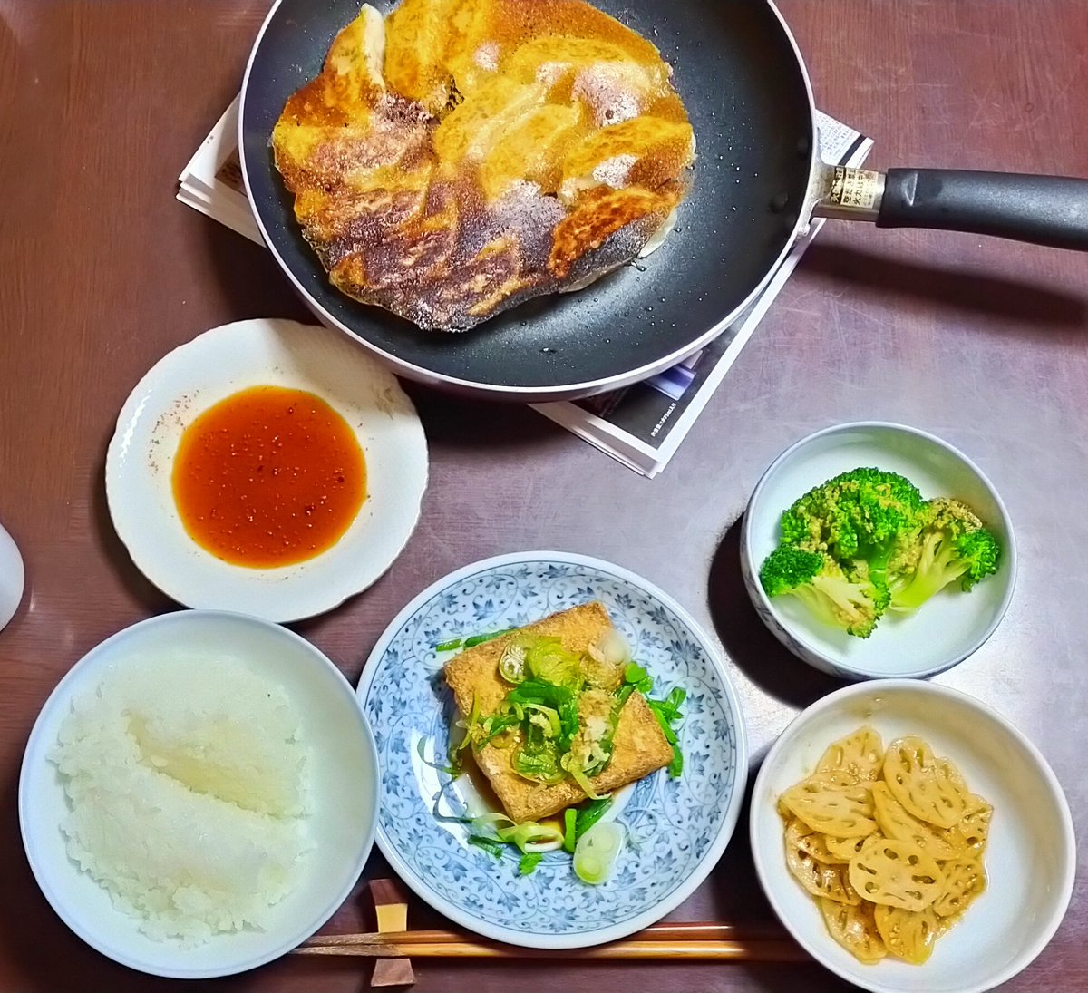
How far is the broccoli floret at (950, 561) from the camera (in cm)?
48.5
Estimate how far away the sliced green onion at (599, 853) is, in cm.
47.4
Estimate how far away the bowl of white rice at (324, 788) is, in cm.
44.0
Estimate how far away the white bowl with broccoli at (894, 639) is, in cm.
48.5
